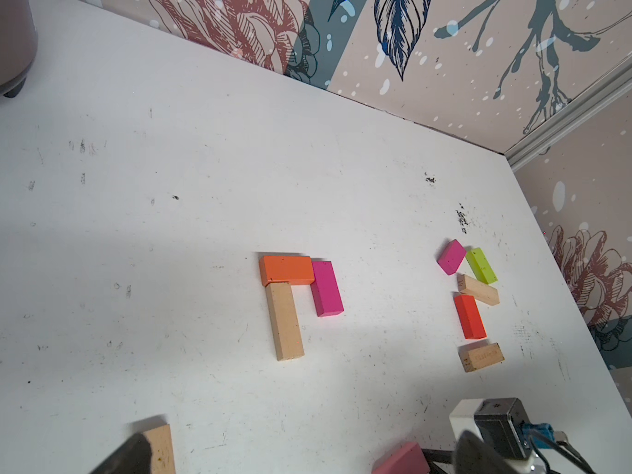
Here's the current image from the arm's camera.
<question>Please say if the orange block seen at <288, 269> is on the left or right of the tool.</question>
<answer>left</answer>
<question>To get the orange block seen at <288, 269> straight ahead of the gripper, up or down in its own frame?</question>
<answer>down</answer>
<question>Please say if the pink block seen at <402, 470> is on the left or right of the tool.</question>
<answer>right</answer>
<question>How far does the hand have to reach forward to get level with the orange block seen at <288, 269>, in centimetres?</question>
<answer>roughly 24.7 centimetres</answer>
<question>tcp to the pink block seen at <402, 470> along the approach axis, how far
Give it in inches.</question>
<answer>roughly 5.1 inches</answer>
